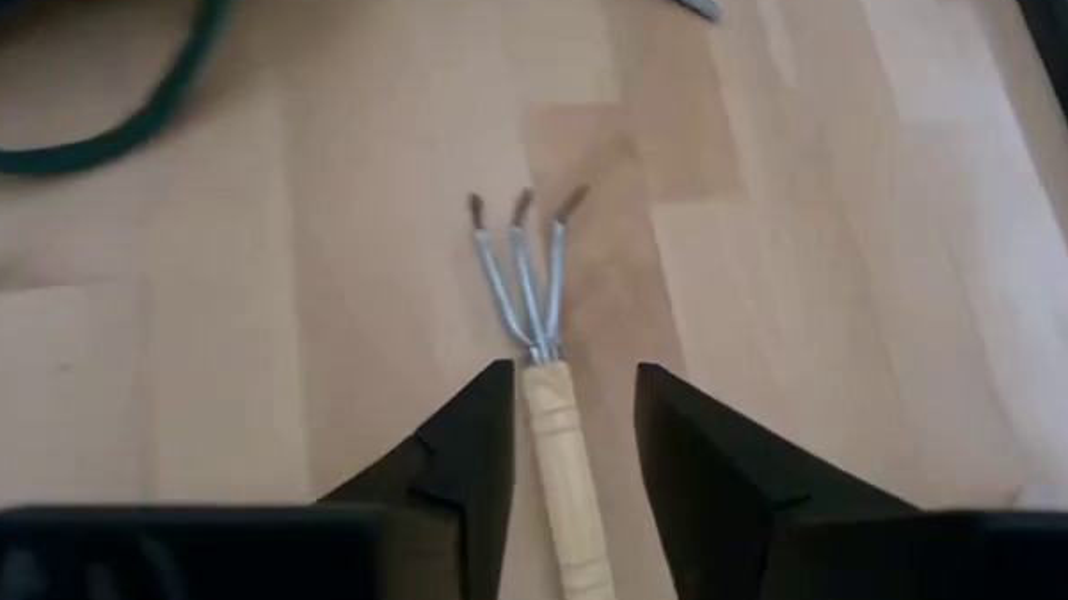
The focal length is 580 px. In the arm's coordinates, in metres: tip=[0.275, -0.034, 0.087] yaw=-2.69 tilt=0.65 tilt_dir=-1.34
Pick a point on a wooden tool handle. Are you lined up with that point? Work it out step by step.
Wooden tool handle: at (548, 382)
Where the gripper would land if lowered straight down: (511, 417)
Error right in the picture ≈ 0.013 m
Error up in the picture ≈ 0.013 m
Picture right, in the arm's axes = (cos(yaw), sin(yaw)) = (cos(-2.69), sin(-2.69)) = (-0.900, -0.436)
Picture up, in the arm's axes = (-sin(yaw), cos(yaw)) = (0.436, -0.900)
Move = error right × picture right + error up × picture up = 0.013 × (-0.900, -0.436) + 0.013 × (0.436, -0.900) = (-0.006, -0.017) m
Target = tip + move = (0.275, -0.034) + (-0.006, -0.017) = (0.269, -0.051) m
Distance to move = √((-0.006)² + (-0.017)²) = 0.018 m
Lined up (within 0.02 m)? 0.018 < 0.02, so yes
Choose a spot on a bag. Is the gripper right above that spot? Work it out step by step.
Bag: at (9, 160)
Where the gripper would land if lowered straight down: (511, 417)
Error right in the picture ≈ -0.171 m
Error up in the picture ≈ 0.080 m
Picture right, in the arm's axes = (cos(yaw), sin(yaw)) = (cos(-2.69), sin(-2.69)) = (-0.900, -0.436)
Picture up, in the arm's axes = (-sin(yaw), cos(yaw)) = (0.436, -0.900)
Move = error right × picture right + error up × picture up = -0.171 × (-0.900, -0.436) + 0.080 × (0.436, -0.900) = (0.189, 0.003) m
Target = tip + move = (0.275, -0.034) + (0.189, 0.003) = (0.464, -0.031) m
Distance to move = √(0.189² + 0.003²) = 0.189 m
Lined up (within 0.02 m)? 0.189 ≥ 0.02, so no
